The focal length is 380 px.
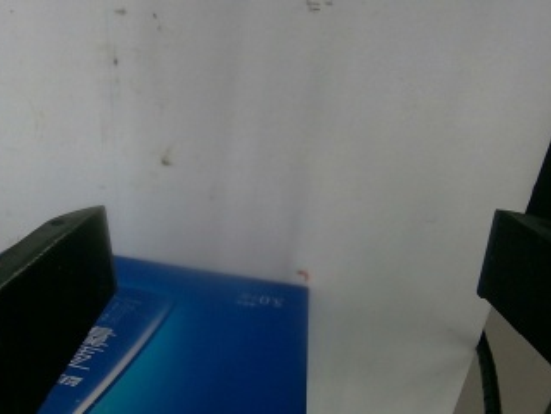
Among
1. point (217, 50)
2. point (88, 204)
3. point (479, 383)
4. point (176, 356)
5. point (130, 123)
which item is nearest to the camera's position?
point (176, 356)

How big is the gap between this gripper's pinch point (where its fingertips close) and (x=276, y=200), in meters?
0.164

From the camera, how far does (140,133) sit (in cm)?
26.8

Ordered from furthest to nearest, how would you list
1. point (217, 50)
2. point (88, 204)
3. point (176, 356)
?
1. point (88, 204)
2. point (217, 50)
3. point (176, 356)

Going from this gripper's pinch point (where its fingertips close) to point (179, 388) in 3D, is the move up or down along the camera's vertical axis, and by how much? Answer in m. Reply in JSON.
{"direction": "down", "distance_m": 0.087}

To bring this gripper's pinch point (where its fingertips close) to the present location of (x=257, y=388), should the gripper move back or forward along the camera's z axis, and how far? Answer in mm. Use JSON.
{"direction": "forward", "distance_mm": 85}

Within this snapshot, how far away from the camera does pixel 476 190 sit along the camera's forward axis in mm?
263

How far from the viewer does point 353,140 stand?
10.16 inches

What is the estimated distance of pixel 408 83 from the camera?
243mm

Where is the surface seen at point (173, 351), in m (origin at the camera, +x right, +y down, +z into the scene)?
(-0.060, 0.084, 0.215)

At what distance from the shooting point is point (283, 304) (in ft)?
0.895

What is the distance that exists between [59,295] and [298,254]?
0.749 ft

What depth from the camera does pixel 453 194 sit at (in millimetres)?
265

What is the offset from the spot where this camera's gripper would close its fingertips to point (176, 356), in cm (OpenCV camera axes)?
(-6.1, 7.8, 9.8)

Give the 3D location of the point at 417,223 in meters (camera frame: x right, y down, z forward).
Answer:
(0.102, 0.012, 0.274)

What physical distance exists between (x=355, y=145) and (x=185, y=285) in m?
0.160

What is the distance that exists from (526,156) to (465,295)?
0.110 m

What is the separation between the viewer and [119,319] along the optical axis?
231 mm

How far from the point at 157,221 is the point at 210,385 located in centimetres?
13.9

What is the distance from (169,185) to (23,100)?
125 millimetres

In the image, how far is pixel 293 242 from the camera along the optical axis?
28.7cm

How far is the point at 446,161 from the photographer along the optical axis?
0.845ft

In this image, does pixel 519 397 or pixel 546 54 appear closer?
pixel 546 54

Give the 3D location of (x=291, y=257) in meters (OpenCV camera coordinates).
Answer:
(0.012, 0.039, 0.292)

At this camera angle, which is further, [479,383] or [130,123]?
[479,383]

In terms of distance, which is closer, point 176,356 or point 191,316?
point 176,356

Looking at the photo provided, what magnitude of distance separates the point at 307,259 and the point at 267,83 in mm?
133
